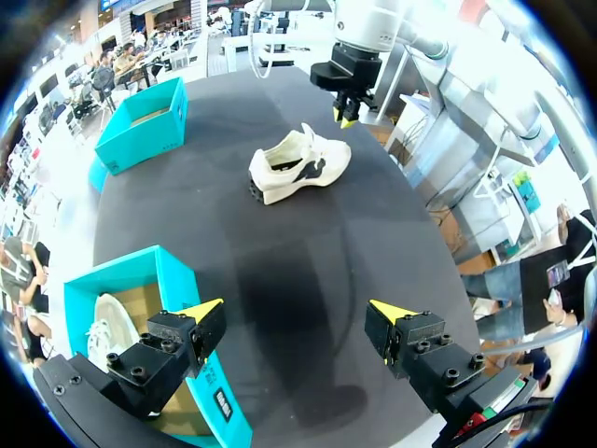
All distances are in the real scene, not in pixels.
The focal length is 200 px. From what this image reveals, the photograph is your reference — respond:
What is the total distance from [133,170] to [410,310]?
87.9cm

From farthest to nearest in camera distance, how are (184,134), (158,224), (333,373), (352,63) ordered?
(184,134)
(158,224)
(333,373)
(352,63)

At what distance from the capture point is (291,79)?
0.797m

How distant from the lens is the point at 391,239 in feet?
1.457

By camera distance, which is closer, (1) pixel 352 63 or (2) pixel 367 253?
(1) pixel 352 63

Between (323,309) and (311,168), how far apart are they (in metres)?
0.298

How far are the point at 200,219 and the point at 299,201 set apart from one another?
23.7 centimetres

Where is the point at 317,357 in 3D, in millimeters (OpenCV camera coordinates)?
(39, 244, 315)

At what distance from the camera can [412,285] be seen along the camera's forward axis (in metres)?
0.397

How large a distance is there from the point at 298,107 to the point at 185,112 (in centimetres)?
44.4

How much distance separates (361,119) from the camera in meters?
1.860

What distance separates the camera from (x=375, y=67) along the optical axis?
0.722 feet

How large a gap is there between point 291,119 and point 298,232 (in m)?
0.429

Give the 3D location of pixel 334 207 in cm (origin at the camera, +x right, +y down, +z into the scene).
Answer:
(9.0, -5.0, 46.5)

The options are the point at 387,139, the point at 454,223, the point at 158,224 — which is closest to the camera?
the point at 158,224

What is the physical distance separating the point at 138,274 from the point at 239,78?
994 mm

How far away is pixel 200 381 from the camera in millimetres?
184

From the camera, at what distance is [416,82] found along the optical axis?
4.608 ft

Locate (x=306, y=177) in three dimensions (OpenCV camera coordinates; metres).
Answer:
(0.022, -0.115, 0.437)

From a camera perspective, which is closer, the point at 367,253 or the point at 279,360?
the point at 279,360

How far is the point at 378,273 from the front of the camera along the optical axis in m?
0.403

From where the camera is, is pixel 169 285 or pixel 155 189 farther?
pixel 155 189

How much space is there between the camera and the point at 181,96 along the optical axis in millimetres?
520
